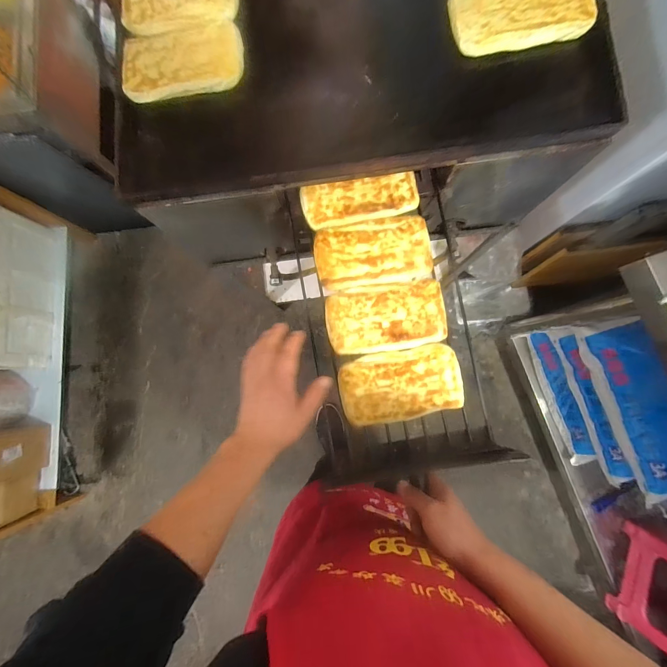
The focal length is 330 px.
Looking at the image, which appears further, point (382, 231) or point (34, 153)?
point (34, 153)

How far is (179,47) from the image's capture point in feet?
1.544

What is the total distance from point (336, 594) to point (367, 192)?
0.488 m

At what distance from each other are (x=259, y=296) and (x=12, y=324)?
0.823 metres

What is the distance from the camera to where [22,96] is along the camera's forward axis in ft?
2.786

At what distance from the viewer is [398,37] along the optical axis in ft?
1.482

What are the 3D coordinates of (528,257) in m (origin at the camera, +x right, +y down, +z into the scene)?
(0.577, -0.224, 0.974)

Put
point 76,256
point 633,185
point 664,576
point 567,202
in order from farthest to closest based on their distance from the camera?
point 76,256
point 664,576
point 567,202
point 633,185

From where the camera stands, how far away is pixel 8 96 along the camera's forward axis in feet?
2.850

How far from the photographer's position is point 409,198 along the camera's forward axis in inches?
18.88

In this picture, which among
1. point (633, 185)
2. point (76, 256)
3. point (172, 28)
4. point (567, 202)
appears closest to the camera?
point (172, 28)

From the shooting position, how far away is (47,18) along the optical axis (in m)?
0.916

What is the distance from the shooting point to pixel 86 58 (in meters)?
1.076

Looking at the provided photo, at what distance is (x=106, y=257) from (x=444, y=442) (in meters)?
1.666

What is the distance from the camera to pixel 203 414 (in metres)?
1.342

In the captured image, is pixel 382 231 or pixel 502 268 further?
pixel 502 268

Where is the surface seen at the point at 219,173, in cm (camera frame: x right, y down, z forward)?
(-16.4, -23.0, 47.0)

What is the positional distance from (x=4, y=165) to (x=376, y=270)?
146.3 centimetres

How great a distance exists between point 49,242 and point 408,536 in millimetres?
1599

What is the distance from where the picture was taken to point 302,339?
1.429 ft

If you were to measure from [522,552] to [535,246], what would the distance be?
3.678 feet

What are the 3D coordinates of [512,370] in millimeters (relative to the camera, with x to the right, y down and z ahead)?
(716, 147, 1312)
